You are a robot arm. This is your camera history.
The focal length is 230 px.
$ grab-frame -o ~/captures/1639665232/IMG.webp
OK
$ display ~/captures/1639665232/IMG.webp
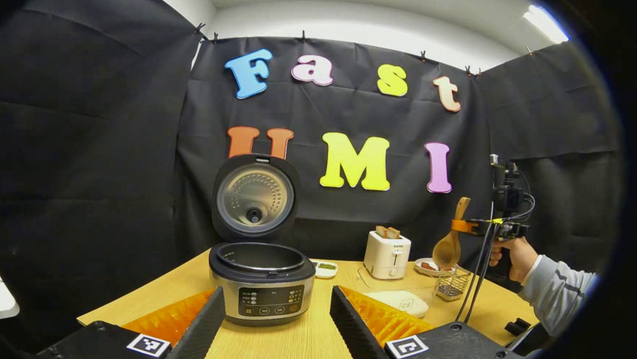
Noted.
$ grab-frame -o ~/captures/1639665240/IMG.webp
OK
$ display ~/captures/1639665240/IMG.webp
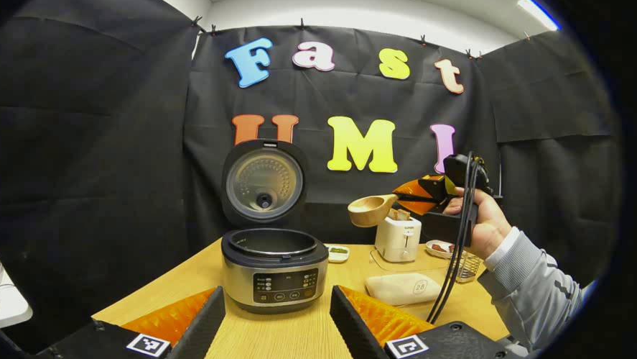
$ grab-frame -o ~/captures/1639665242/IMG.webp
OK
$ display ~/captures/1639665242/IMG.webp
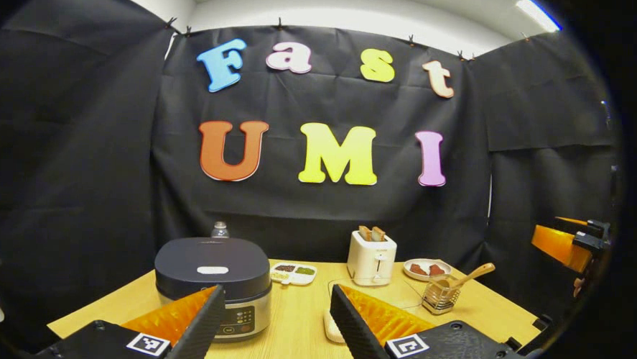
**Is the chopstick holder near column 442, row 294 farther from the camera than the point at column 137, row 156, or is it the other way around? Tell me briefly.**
the point at column 137, row 156

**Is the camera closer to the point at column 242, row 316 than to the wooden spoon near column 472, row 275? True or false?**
True.

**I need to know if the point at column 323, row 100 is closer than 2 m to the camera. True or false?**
True.

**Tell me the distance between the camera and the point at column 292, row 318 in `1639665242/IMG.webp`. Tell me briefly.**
About 0.440 m.

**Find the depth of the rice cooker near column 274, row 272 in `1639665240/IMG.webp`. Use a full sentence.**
The camera is 0.376 m from the rice cooker near column 274, row 272 in `1639665240/IMG.webp`.

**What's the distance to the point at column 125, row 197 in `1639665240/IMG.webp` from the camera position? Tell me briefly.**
Depth: 0.642 m.

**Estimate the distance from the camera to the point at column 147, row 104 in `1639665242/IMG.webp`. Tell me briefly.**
That's 0.779 m.

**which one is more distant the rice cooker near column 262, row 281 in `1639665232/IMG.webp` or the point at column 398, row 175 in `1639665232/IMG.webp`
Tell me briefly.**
The point at column 398, row 175 in `1639665232/IMG.webp` is deeper.

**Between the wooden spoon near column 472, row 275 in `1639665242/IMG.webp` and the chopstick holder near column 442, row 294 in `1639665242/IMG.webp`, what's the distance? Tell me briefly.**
About 0.089 m, straight-line.

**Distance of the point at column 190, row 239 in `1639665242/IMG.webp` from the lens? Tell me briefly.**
Roughly 0.448 m.

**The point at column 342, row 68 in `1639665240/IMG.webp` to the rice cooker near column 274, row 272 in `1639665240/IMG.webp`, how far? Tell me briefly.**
I get 1.101 m.

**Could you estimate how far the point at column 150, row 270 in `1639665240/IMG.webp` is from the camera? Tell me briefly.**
It's about 0.722 m away.

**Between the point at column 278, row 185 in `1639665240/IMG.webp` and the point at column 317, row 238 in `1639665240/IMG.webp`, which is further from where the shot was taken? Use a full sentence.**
The more distant is the point at column 317, row 238 in `1639665240/IMG.webp`.

